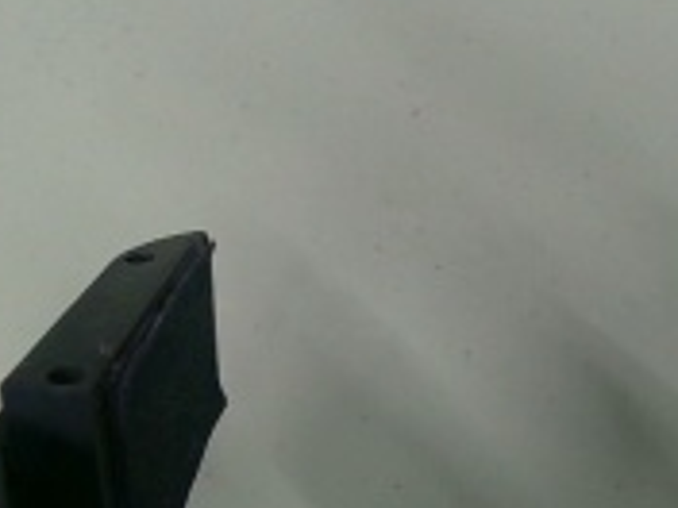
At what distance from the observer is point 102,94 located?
148mm

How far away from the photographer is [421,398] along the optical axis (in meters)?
0.13

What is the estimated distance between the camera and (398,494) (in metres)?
0.12

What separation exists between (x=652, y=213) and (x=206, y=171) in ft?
0.24

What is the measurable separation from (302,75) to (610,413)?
75 millimetres

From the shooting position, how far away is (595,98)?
0.446ft

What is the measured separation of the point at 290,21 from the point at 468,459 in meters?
0.08

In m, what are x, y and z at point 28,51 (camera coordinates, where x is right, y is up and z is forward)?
(-0.055, 0.036, 0.152)

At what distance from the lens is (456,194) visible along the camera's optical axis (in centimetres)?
13.5

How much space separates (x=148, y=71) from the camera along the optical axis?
0.15m

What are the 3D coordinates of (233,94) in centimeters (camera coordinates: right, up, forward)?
(-1.8, 2.7, 14.5)

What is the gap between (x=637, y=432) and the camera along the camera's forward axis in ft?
0.40

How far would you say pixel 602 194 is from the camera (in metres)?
0.13

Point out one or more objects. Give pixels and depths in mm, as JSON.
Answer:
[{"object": "tray", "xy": [441, 32], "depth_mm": 143}]

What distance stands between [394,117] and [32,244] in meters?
0.06
